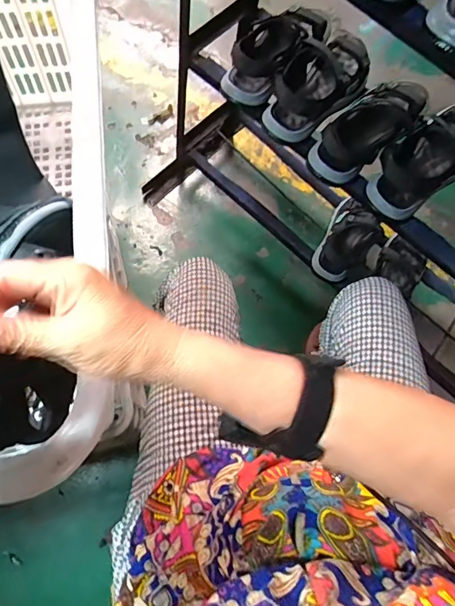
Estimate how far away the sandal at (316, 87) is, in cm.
80.5
